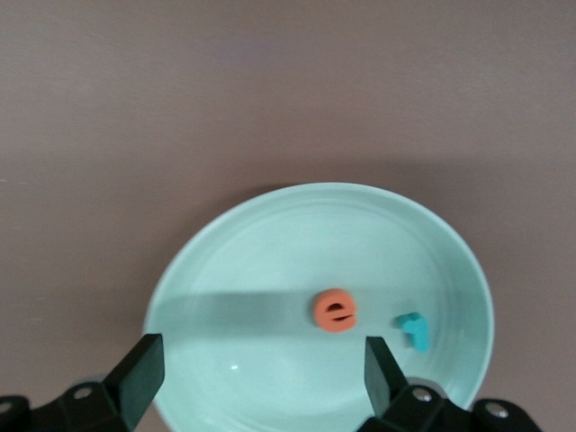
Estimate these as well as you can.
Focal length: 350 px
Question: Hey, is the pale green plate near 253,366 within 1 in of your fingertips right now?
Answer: no

